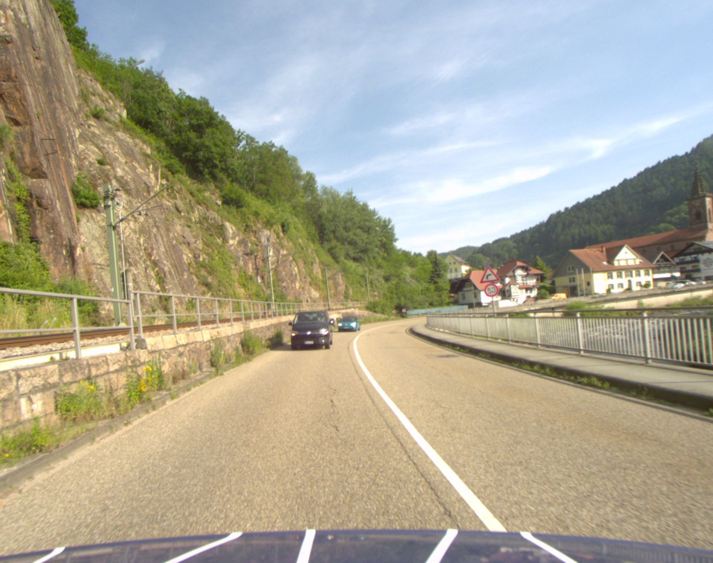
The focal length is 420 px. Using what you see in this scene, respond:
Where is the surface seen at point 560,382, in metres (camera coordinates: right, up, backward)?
(4.18, -2.13, -9.11)

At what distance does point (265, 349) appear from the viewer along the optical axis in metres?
20.7

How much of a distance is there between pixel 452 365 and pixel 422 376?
228 centimetres

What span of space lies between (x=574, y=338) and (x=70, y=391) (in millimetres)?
12113

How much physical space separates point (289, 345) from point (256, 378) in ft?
42.6

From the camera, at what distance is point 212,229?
45861 millimetres

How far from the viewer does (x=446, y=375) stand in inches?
412

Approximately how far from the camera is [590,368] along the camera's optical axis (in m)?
9.49

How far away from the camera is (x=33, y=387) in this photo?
4.87 metres

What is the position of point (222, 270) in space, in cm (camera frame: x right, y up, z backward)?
(-1346, 112, -4063)

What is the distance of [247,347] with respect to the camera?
16.8m

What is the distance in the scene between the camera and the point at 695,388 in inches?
280

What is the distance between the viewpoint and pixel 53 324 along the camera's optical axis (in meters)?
16.3

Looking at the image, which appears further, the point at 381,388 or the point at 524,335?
the point at 524,335

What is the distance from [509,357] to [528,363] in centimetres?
114

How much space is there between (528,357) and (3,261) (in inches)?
809

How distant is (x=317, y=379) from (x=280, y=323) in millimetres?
16682

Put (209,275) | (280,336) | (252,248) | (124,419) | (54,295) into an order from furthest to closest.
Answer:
(252,248), (209,275), (280,336), (54,295), (124,419)

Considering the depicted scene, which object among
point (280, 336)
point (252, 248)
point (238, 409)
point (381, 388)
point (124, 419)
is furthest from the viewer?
point (252, 248)

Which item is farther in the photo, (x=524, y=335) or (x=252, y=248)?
(x=252, y=248)

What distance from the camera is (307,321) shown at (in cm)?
2170

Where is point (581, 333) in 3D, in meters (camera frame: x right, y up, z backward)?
(5.93, -1.44, -11.88)
